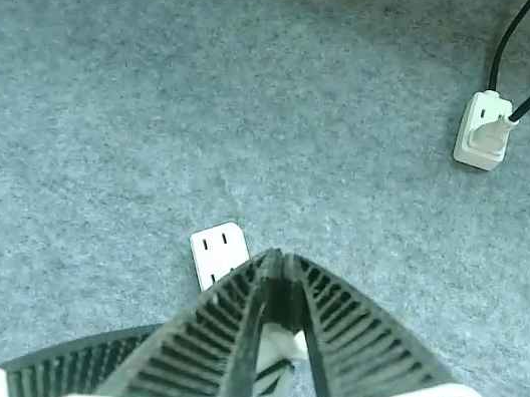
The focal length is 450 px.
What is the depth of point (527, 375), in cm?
25.9
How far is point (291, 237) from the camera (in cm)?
26.8
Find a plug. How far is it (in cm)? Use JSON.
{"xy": [486, 126], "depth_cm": 27.2}
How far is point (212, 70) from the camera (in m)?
0.291
